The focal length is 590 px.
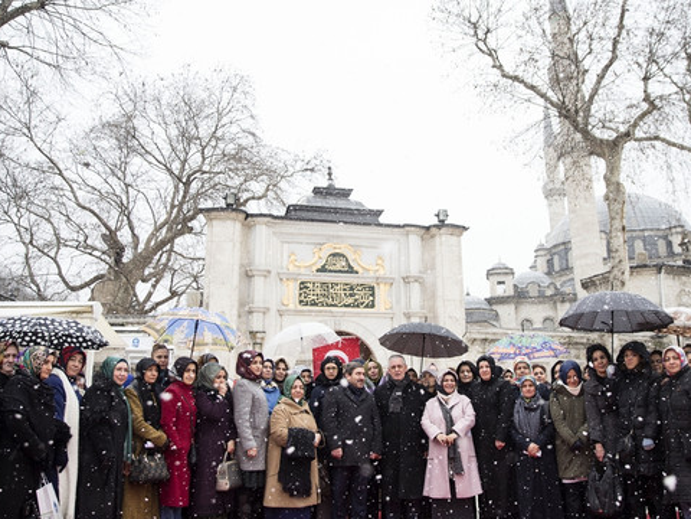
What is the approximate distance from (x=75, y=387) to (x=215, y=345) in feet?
14.0

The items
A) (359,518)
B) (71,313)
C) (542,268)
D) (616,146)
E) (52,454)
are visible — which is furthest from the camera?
(542,268)

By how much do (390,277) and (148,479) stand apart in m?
10.6

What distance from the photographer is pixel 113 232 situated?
19.4 metres

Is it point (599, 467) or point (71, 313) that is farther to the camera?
point (71, 313)

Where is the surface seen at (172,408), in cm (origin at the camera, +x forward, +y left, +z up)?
(544, 156, -135)

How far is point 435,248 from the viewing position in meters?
15.6

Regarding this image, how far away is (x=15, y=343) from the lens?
4918 mm

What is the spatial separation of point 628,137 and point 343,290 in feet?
25.2

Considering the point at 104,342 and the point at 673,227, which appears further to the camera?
the point at 673,227

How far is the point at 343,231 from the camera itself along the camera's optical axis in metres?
15.4

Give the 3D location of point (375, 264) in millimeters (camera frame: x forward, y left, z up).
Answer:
(15419, -781, -132)

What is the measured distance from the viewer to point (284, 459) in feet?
18.5

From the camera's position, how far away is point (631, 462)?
16.8 ft

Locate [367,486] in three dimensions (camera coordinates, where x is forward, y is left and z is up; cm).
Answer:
(609, -23, -234)

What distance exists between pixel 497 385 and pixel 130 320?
1194 centimetres

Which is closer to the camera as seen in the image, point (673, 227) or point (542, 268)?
point (673, 227)

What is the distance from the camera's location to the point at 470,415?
599 cm

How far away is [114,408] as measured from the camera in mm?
5146

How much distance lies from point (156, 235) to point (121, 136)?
136 inches

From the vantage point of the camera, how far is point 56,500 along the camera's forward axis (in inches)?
195

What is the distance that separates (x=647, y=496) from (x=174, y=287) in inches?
800

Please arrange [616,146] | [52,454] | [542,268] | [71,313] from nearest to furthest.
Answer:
[52,454]
[71,313]
[616,146]
[542,268]
